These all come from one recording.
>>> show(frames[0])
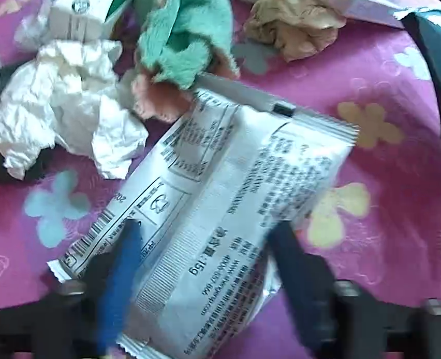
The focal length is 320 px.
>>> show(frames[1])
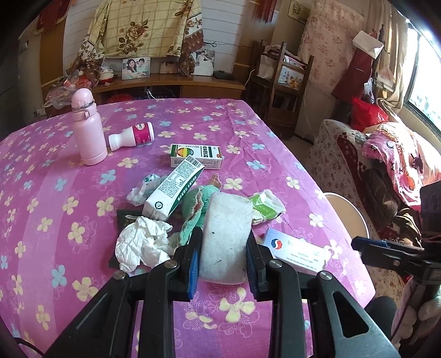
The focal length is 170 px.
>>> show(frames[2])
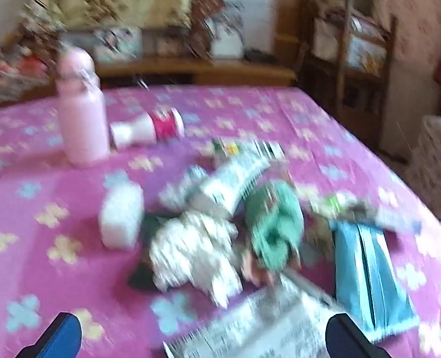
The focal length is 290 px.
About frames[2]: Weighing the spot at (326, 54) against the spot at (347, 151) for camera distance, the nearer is the spot at (347, 151).
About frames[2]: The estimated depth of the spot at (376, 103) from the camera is 1.510 meters.
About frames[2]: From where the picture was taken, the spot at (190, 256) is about 0.217 meters away.
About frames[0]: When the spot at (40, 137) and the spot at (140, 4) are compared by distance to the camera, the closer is the spot at (40, 137).
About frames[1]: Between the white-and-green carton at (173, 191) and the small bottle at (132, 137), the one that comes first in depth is the white-and-green carton.
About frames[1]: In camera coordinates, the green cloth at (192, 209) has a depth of 0.217 meters.
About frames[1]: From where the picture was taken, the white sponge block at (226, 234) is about 0.099 meters away.
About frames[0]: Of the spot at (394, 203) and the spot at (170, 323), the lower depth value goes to the spot at (170, 323).
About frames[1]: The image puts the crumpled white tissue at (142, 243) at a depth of 0.181 meters.
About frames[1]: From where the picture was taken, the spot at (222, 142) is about 0.433 meters away.
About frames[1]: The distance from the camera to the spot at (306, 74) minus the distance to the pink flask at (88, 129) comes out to 0.894 meters.
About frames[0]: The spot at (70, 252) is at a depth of 0.131 meters.
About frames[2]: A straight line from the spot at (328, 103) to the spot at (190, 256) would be 1.478 meters long.
